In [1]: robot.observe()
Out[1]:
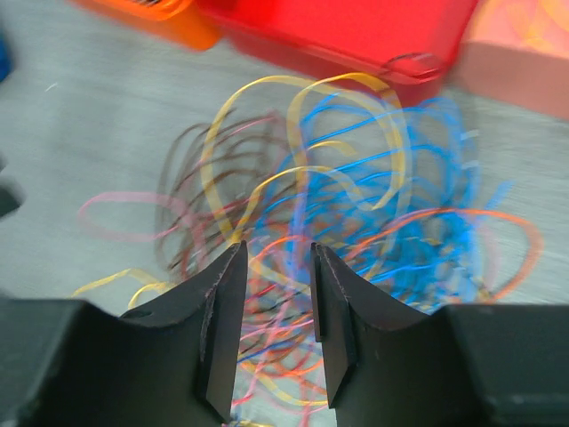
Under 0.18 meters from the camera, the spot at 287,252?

no

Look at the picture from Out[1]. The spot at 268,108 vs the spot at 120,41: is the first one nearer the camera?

yes

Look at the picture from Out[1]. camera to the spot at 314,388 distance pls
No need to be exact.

It's 0.26 meters away.

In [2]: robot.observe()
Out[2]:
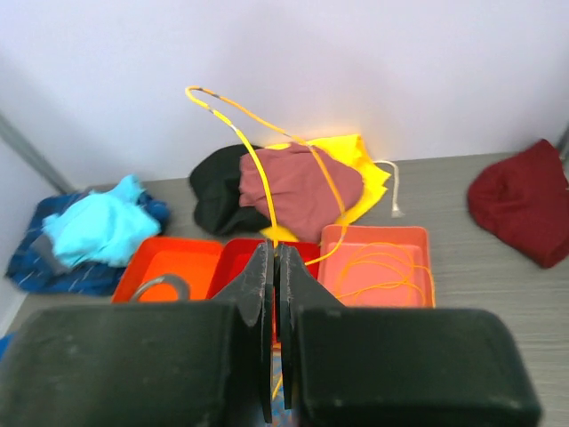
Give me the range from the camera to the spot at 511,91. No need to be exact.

Estimated at 0.63 meters.

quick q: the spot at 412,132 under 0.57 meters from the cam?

no

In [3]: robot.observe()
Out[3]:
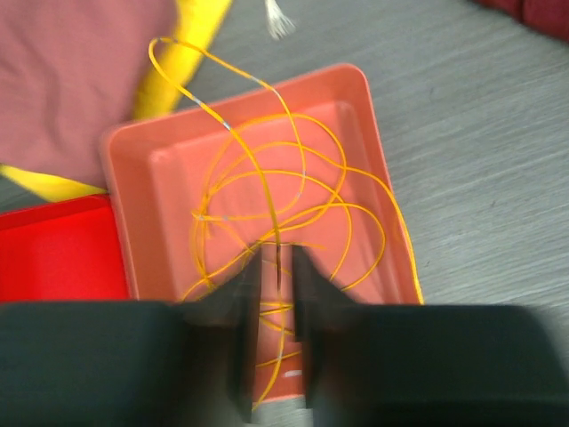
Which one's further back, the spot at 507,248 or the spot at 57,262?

The spot at 57,262.

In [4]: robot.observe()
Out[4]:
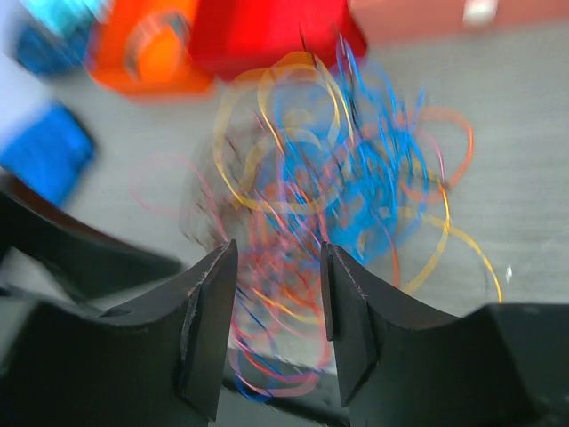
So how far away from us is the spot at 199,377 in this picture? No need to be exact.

Around 0.09 meters.

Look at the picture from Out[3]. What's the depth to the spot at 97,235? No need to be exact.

Somewhere near 0.30 meters.

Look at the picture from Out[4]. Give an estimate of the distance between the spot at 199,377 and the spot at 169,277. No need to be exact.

About 0.15 meters apart.

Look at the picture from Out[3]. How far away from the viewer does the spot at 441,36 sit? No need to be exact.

It's 0.27 meters away.

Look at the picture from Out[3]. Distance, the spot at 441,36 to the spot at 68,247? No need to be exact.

Approximately 0.35 meters.

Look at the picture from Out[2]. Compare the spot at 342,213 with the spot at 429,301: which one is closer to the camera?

The spot at 429,301 is nearer the lens.

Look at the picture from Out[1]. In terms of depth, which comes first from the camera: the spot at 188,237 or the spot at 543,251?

It looks like the spot at 543,251 is nearer.

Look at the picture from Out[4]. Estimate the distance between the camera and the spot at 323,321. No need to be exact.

The depth is 0.31 meters.

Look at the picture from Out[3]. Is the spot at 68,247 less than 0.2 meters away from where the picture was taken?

no

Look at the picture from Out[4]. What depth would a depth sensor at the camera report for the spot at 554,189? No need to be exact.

The camera is 0.24 meters from the spot at 554,189.

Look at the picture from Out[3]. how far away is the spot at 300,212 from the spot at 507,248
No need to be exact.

Roughly 0.16 meters in a straight line.

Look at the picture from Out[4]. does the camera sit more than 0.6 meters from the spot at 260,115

no

